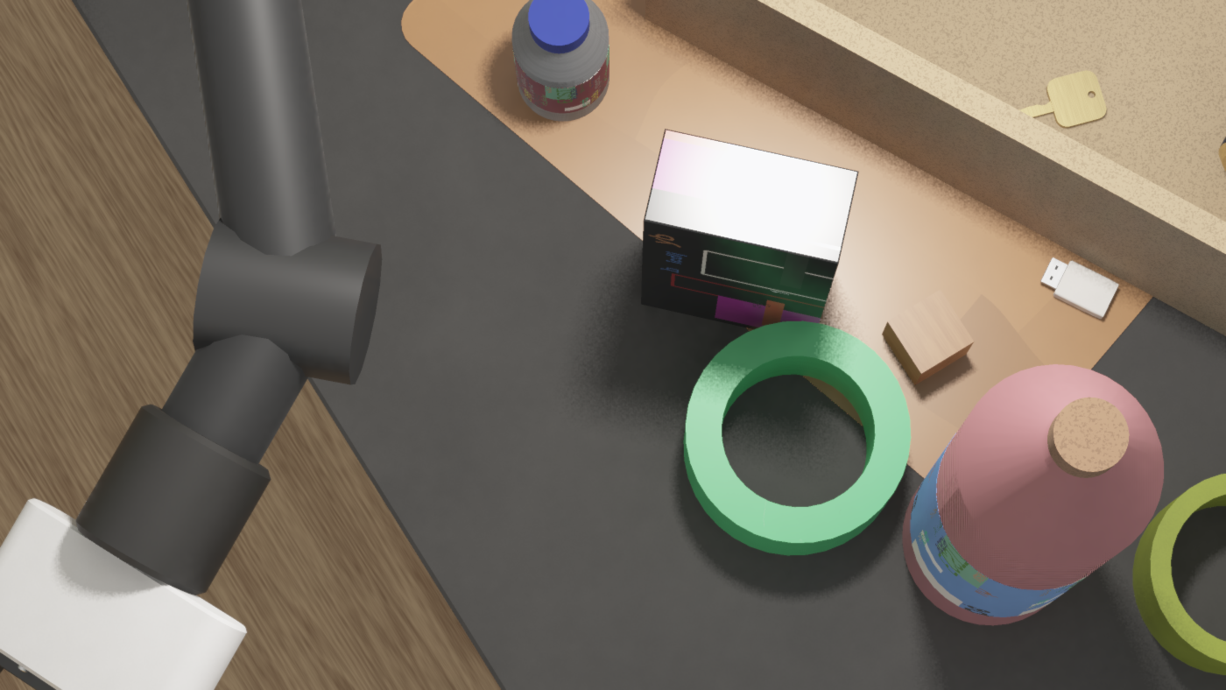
Input: what is distance of the bottle at (1032,494) to the camera
A. 0.53 m B. 1.12 m
Output: B.
Input: Tell me the distance between the camera and the plug at (1080,286).
A. 2.59 m B. 1.41 m C. 0.76 m
Output: B.
Input: What's the distance from my viewpoint to pixel (535,208)?
A. 1.42 m B. 2.23 m
Output: A.
Input: farther from camera: pixel (317,258) or the key at (1072,100)?
A. the key at (1072,100) B. pixel (317,258)
Output: A.
Input: What's the depth to pixel (905,137)?
A. 0.91 m B. 3.28 m C. 1.39 m D. 2.14 m
Output: C.
